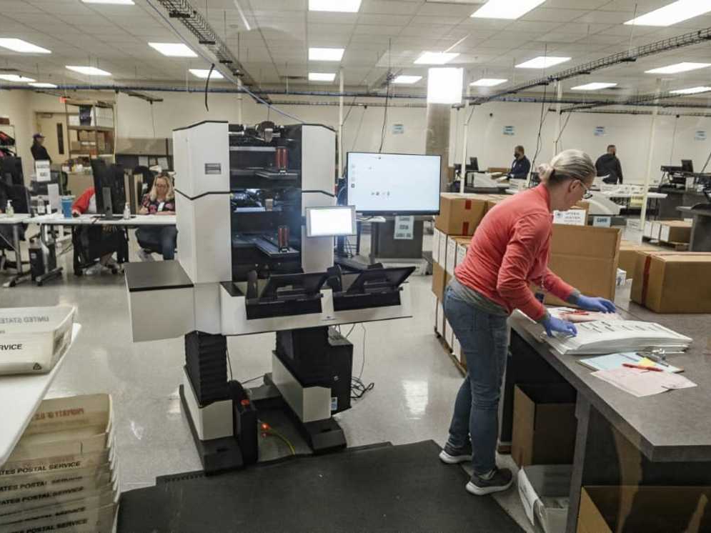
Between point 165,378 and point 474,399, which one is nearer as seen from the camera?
point 474,399

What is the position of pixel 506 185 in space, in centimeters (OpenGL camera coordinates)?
(250, 135, -848)

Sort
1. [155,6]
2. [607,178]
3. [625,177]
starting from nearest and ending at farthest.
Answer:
1. [155,6]
2. [607,178]
3. [625,177]

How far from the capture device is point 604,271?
2.21 meters

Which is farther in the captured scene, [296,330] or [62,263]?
[62,263]

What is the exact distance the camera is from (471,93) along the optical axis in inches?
443

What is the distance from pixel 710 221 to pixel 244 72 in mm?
7270

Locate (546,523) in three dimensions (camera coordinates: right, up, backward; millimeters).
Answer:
(686, -924, -1837)

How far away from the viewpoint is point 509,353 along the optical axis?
2299 millimetres

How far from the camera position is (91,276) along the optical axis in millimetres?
5478

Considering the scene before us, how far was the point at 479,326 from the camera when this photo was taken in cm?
195

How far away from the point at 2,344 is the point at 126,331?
307 cm

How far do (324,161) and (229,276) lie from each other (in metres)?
0.66

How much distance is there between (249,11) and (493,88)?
7123 mm

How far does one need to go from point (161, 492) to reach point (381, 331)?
7.29 feet

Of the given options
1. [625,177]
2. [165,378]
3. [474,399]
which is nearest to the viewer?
[474,399]

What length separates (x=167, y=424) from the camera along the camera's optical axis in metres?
2.62

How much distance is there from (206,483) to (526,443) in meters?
1.36

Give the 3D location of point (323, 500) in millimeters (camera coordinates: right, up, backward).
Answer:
(-131, -954, -2077)

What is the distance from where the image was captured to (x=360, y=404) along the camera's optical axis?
9.43ft

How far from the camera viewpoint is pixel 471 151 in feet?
41.4

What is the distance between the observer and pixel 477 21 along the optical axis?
19.2ft

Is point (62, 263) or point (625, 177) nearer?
point (62, 263)
